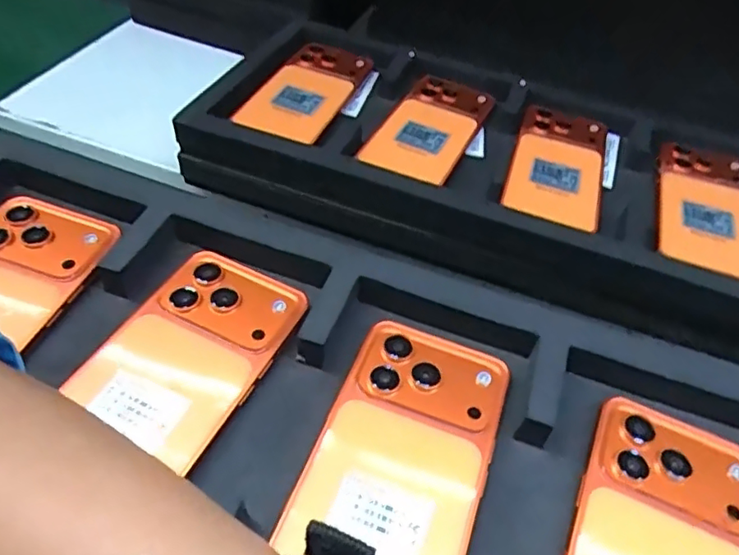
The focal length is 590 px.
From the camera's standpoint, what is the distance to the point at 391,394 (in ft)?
0.949

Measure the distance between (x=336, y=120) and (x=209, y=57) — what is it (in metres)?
0.314

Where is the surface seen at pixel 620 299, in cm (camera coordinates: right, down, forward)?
(18.1, 1.6, 42.7)

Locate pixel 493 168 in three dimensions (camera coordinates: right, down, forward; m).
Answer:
(0.102, -0.090, 0.489)

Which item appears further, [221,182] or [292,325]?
[221,182]

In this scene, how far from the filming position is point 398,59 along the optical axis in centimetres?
56.4

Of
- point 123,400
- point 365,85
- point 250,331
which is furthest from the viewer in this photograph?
point 365,85

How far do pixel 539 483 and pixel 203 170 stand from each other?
0.354 meters

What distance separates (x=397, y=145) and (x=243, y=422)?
0.288m

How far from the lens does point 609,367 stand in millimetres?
301

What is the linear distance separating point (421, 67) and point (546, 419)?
39.4cm

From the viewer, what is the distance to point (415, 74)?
55.7 cm

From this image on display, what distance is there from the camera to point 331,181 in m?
0.460

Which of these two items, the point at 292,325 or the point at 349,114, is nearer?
the point at 292,325

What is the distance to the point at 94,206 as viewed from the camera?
361mm

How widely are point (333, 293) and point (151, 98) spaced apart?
65.9 cm

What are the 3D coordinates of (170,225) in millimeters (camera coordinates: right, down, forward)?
(-111, -29, 331)

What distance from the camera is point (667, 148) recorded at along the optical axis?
521 mm

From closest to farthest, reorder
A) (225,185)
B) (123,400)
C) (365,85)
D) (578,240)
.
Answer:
(123,400) → (578,240) → (225,185) → (365,85)

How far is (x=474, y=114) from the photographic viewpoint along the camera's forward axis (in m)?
0.522

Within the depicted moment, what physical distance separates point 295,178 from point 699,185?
1.099 ft

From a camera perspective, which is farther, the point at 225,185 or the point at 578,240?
the point at 225,185

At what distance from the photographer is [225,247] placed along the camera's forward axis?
339mm
